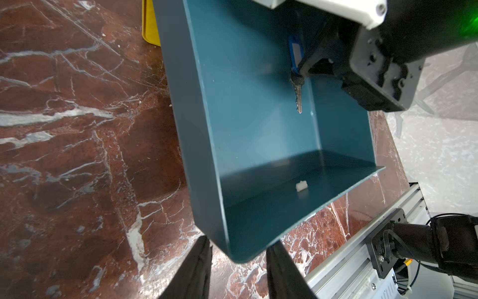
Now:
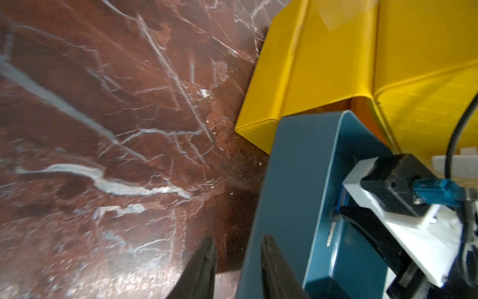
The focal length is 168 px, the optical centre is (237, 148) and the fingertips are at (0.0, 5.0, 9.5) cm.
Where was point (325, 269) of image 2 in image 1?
[310, 143]
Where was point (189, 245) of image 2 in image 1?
[132, 164]
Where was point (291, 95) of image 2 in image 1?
out of view
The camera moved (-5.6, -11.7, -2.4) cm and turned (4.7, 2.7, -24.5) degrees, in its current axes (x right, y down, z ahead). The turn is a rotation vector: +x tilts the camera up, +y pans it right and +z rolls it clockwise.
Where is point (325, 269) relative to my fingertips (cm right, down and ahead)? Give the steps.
Same point in image 1: (310, 143)
Lens distortion: small, but non-square pixels can throw off triangulation
Estimated depth ≈ 24.2 cm
Right of the camera ≈ 12.7 cm
Down from the camera ≈ 16.4 cm
From the fingertips = (right, down, depth) − fingertips = (12.7, 16.4, 24.2) − (0.0, 5.0, 9.5) = (12.7, 11.4, 14.7) cm
Between the fingers? no
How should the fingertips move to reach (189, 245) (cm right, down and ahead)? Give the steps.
Same point in image 1: (132, 164)
Lens distortion: small
Without the rotation = (132, 164) rotated by (-4.7, -2.7, 24.5) degrees = (121, 130)
Disparity in y = 130 − 245 = -115 px
Pixels from centre = 130 − 148 = -18 px
Depth = (focal length × move down − pixels from centre × move ahead) / disparity = (168 × (-11.7) − (-18) × (-2.4)) / (-115) = (-1965.6 − 43.2) / (-115) = -2008.8 / (-115) = 17.5 cm
Right of the camera ≈ -5.1 cm
Down from the camera ≈ 9.5 cm
From the fingertips = (right, down, depth) − fingertips = (-5.1, 9.5, 17.5) − (0.0, 5.0, 9.5) = (-5.1, 4.5, 8.0) cm
Between the fingers? no
